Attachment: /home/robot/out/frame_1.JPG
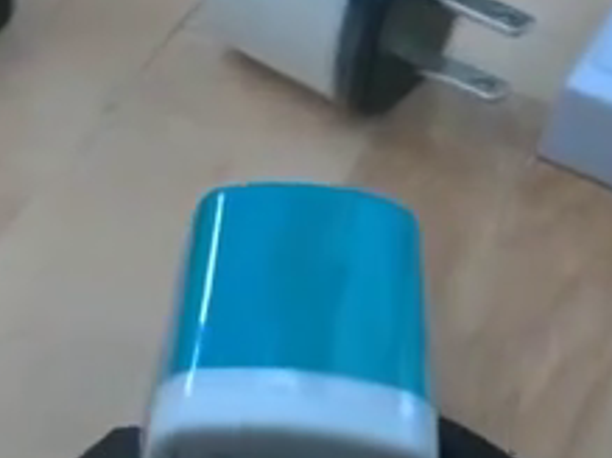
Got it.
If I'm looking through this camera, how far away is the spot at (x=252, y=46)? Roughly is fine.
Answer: Approximately 16 cm
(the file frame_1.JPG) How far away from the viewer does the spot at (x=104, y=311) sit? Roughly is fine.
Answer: Approximately 13 cm
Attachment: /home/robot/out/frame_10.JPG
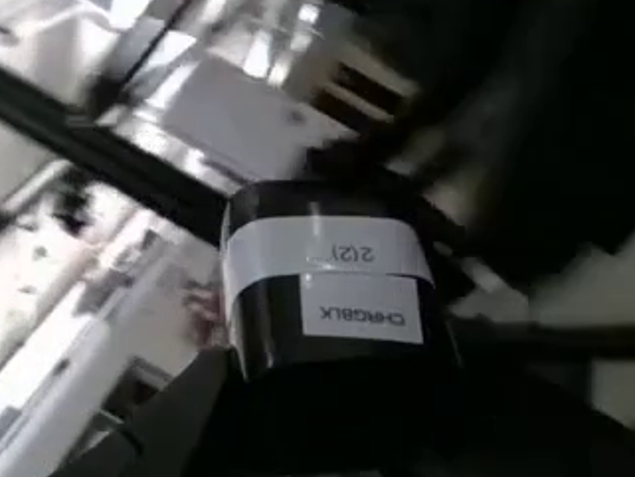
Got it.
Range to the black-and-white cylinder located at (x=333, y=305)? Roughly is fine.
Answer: Approximately 10 cm
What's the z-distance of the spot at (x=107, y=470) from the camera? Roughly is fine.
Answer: Approximately 6 cm
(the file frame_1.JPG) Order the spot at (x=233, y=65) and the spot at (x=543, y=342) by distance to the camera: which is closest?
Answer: The spot at (x=543, y=342)
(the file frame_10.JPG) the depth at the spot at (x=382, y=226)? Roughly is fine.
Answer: Approximately 11 cm
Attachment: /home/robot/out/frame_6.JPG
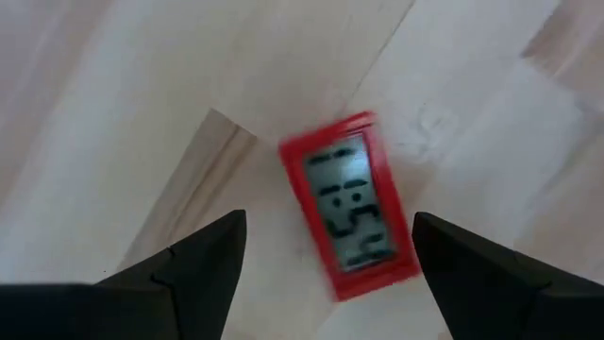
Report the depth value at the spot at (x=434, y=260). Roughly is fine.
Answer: Approximately 9 cm
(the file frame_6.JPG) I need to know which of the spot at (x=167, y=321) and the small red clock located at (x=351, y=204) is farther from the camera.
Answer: The small red clock located at (x=351, y=204)
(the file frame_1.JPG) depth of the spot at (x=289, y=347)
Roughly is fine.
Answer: Approximately 9 cm
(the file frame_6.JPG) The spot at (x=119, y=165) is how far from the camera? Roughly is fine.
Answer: Approximately 12 cm
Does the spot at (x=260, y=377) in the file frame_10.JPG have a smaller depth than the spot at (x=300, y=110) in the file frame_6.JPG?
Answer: Yes
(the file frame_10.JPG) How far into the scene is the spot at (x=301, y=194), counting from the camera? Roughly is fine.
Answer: Approximately 11 cm
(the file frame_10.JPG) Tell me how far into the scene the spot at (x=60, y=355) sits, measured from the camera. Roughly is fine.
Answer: Approximately 387 cm
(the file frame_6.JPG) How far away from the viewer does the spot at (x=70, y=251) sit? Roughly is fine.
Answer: Approximately 13 cm
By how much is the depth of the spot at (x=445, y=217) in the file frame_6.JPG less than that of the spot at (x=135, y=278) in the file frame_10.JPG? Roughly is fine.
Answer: 415 cm
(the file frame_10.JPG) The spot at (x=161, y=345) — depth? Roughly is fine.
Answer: Approximately 425 cm
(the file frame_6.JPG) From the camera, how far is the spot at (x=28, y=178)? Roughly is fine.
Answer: Approximately 13 cm
